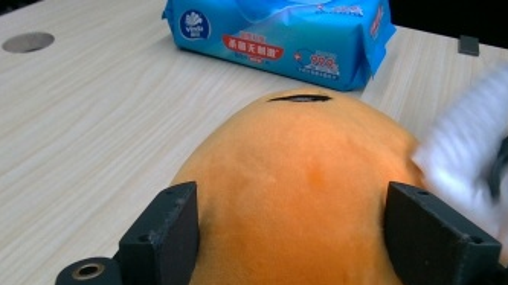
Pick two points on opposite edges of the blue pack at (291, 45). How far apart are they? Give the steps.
Actual size ~ 20.4 cm
Opposite edges: (179, 45), (385, 45)
Size in the image = 385 - 179 = 206 px
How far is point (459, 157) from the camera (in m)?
0.11
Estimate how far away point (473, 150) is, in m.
0.10
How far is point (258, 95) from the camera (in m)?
0.30
